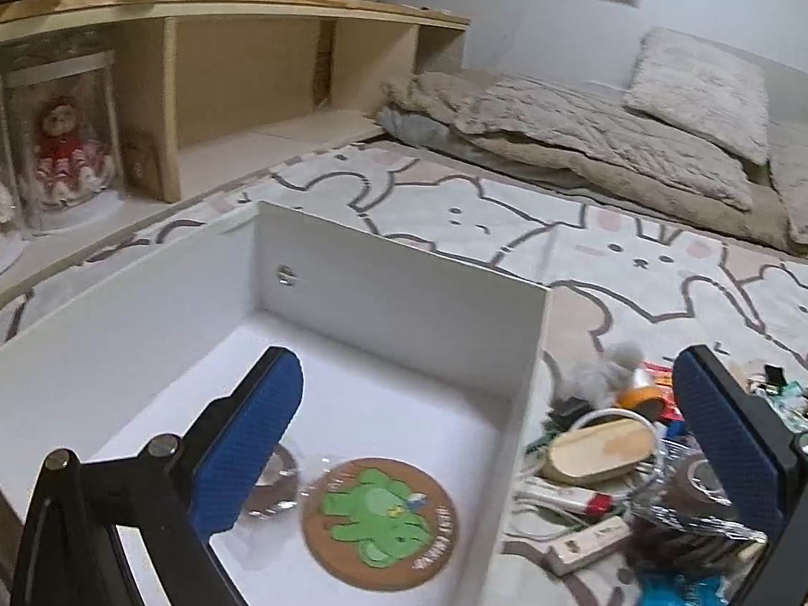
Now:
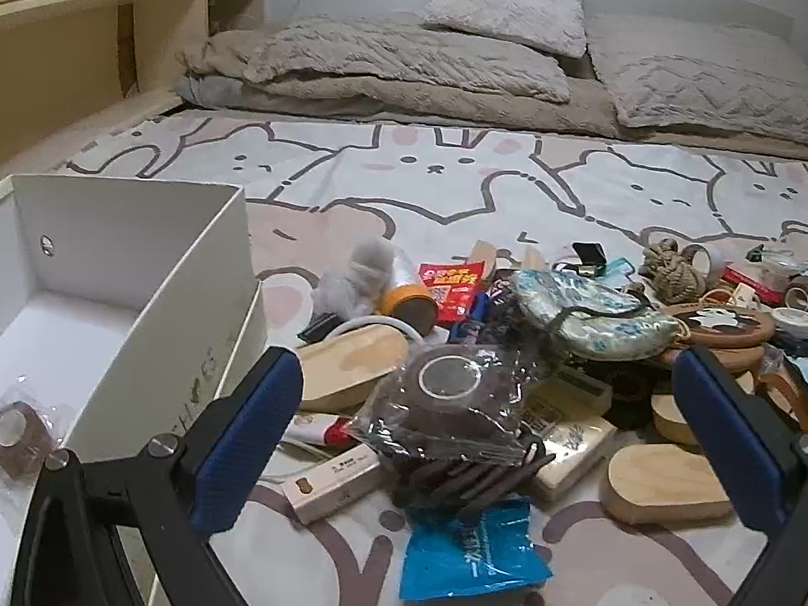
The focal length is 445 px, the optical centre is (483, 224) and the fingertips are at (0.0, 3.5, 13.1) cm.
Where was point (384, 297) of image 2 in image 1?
[626, 392]
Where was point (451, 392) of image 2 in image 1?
[710, 487]
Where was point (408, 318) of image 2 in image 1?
[646, 414]
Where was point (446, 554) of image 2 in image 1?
[672, 602]
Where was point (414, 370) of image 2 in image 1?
[685, 466]
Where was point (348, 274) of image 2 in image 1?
[604, 370]
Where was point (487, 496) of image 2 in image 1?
[721, 561]
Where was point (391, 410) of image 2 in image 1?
[655, 493]
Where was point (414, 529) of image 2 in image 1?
[643, 584]
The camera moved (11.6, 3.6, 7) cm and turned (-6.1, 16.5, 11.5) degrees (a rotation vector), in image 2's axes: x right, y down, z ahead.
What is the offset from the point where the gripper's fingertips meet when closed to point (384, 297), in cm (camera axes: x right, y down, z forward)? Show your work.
In image 1: (626, 392)
Lens distortion: too large to triangulate
Depth by eye: about 32.1 cm
Right of the camera: about -7.3 cm
Down from the camera: about 5.4 cm
From the fingertips = (right, down, depth) - fingertips = (-7.3, 5.4, 32.1) - (0.0, 3.5, 13.1) = (-7.3, 1.9, 19.0) cm
Would the fingertips close on that exact spot? no
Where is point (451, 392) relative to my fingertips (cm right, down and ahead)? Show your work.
In image 1: (710, 487)
Lens distortion: too large to triangulate
Depth by eye: about 19.2 cm
Right of the camera: about -1.4 cm
Down from the camera: about 7.7 cm
From the fingertips = (right, down, depth) - fingertips = (-1.4, 7.7, 19.2) - (0.0, 3.5, 13.1) = (-1.4, 4.2, 6.1) cm
Would the fingertips close on that exact spot? no
